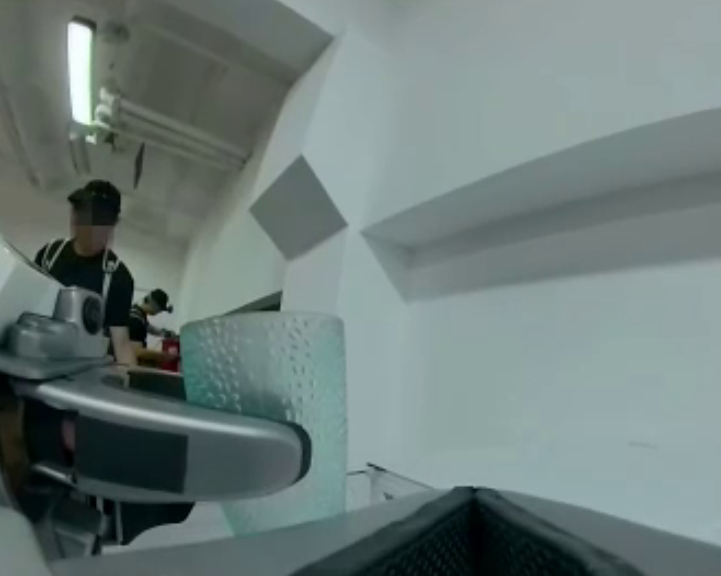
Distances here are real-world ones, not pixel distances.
Prompt: Measure how far the point at (522, 20) and the point at (494, 20) are from each other.
Response: 10.0 cm

Prompt: The point at (682, 478) to the point at (581, 165), how far?
Response: 50.0 cm

Prompt: How far does the point at (388, 114) lie from the point of view of this shot?
Response: 86.1 cm

Prompt: Need depth of the point at (494, 20) from the camera.
Response: 61.8 cm

